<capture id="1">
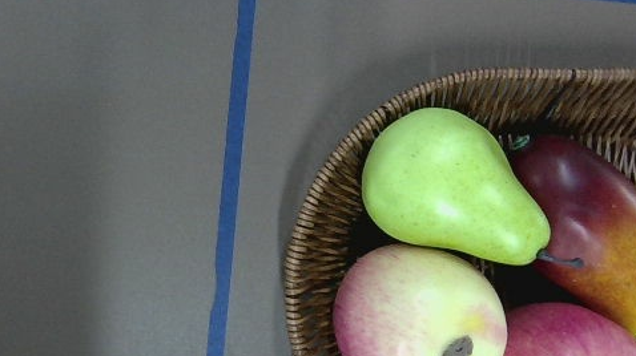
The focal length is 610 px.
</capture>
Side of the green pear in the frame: right.
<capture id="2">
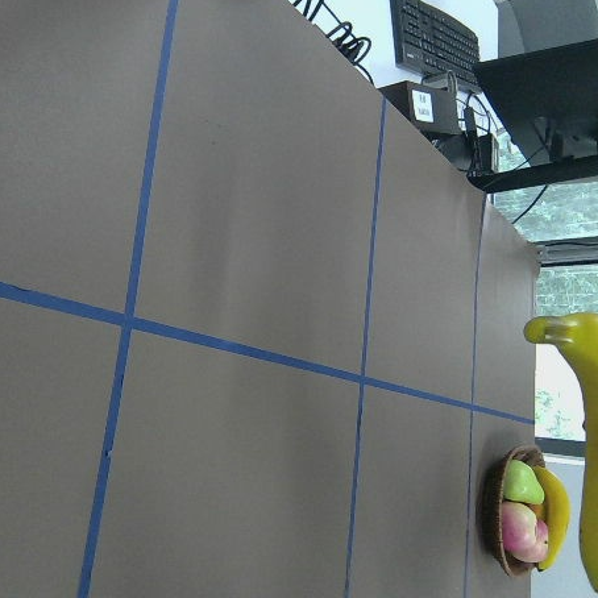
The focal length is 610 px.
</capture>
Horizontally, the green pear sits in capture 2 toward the right.
